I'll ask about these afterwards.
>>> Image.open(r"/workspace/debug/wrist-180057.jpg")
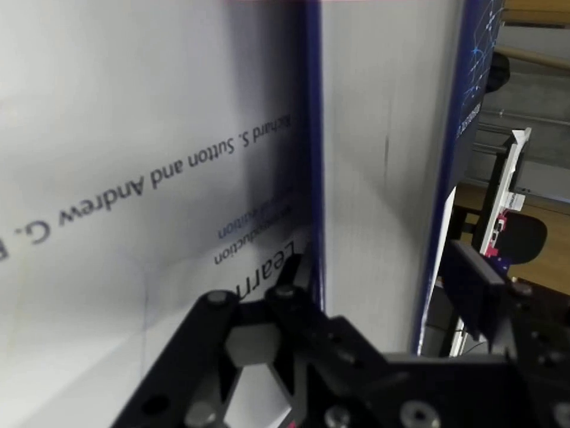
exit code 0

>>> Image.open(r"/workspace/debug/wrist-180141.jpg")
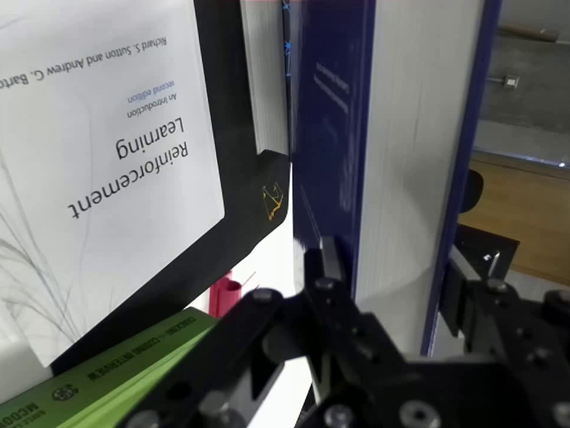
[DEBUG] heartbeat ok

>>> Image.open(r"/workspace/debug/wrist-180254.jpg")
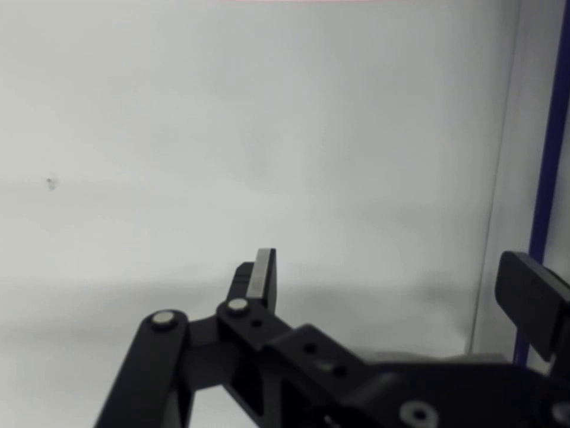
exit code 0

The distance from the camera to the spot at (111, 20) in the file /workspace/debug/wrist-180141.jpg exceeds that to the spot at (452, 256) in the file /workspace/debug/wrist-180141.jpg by 3.4 in.
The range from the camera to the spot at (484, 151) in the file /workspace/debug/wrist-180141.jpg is 128.7 in.
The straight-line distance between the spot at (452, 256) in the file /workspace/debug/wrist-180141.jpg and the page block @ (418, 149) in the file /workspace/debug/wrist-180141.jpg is 1.8 in.
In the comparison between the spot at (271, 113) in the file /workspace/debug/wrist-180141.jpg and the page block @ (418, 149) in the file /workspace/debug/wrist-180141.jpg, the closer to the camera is the page block @ (418, 149) in the file /workspace/debug/wrist-180141.jpg.
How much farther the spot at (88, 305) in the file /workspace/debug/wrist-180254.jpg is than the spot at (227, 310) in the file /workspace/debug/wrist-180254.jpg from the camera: 2.7 in.
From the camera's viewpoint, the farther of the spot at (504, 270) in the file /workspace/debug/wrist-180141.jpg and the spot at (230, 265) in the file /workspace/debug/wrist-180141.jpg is the spot at (504, 270) in the file /workspace/debug/wrist-180141.jpg.
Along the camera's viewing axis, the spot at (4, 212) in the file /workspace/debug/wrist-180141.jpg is 8.2 in out.
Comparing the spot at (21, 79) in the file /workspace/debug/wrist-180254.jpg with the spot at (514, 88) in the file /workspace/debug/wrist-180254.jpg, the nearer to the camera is the spot at (21, 79) in the file /workspace/debug/wrist-180254.jpg.
